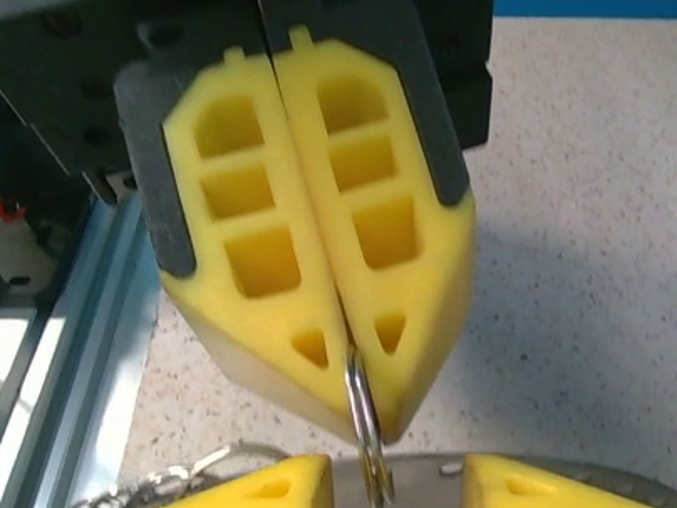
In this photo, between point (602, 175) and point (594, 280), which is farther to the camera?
point (602, 175)

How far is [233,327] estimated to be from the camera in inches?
3.98

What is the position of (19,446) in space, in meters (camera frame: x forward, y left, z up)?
(0.306, 0.143, -0.087)

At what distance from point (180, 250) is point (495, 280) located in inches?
11.36

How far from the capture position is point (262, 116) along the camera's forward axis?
0.11 meters

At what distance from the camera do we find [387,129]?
0.11m

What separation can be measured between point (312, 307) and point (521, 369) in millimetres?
250

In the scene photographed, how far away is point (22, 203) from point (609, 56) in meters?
0.47

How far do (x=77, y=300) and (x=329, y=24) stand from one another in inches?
11.62

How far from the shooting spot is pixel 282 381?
0.10m

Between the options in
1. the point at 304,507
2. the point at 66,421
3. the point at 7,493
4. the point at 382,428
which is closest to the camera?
the point at 304,507

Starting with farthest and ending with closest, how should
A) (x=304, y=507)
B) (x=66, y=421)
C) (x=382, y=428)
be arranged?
1. (x=66, y=421)
2. (x=382, y=428)
3. (x=304, y=507)

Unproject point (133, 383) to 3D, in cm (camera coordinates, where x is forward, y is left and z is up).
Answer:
(33.0, 10.0, -6.3)

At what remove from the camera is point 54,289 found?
0.36 metres

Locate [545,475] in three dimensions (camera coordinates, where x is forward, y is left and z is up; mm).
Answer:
(80, -26, -28)

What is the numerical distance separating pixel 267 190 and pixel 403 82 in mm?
29

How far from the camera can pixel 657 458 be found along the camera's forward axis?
29.0 centimetres

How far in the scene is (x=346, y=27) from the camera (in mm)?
114

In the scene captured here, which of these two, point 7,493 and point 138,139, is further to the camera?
point 7,493

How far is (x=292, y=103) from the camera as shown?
0.11 m

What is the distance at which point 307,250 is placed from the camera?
0.340 ft

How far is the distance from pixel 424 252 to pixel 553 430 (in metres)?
0.23

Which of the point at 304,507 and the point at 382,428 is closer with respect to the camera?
the point at 304,507
